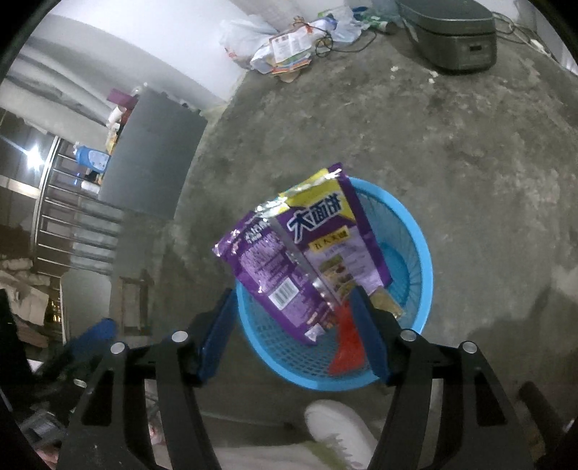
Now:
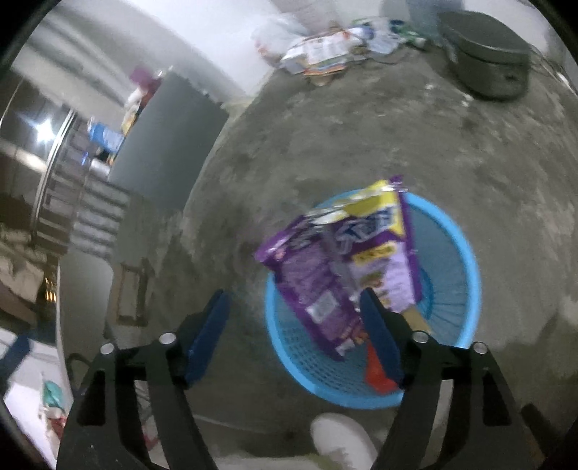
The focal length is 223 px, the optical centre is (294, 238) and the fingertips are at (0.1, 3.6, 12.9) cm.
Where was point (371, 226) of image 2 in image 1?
[322, 214]
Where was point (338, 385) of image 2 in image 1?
[308, 369]
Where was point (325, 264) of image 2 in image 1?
[281, 254]
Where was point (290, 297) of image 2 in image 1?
[251, 287]
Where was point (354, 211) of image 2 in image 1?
[299, 201]
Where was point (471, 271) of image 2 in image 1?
[419, 248]
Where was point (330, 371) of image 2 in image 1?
[301, 356]
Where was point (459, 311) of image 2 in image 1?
[419, 290]
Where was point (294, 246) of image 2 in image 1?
[248, 239]
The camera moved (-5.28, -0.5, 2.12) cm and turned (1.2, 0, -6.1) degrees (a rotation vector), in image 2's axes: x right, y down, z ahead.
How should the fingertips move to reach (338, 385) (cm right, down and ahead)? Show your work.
In image 1: (308, 369)
Lens distortion: too large to triangulate
Estimated depth ≈ 21.0 cm
Right of the camera ≈ 5.0 cm
Down from the camera ≈ 16.8 cm
From the fingertips = (right, down, depth) - fingertips = (5.0, 16.8, 21.0) - (0.1, 3.6, 12.9) = (4.9, 13.2, 8.1) cm
Between the fingers? no
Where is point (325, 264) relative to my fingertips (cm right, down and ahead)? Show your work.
In image 1: (281, 254)
Lens distortion: small
With the camera's turn undone = (281, 254) rotated by (-1.2, 0, 6.1) degrees = (279, 257)
Shift in x = 279 - 325 = -46 px
Pixels from centre = 279 - 294 = -15 px
Depth = (focal length × move right - pixels from centre × move ahead) / shift = (223 × (-5.28) - (-15) × 2.12) / (-46) = (-1177.44 - (-31.8)) / (-46) = -1145.64 / (-46) = 24.9 cm
Right of the camera = (x - centre x) × depth / focal length = (325 - 294) × 24.9 / 223 = 3.5 cm
Down from the camera = (y - centre y) × depth / focal length = (264 - 238) × 24.9 / 223 = 2.9 cm
From the fingertips = (right, down, depth) - fingertips = (3.5, 2.9, 24.9) - (0.1, 3.6, 12.9) = (3.4, -0.7, 12.0) cm
Between the fingers? no
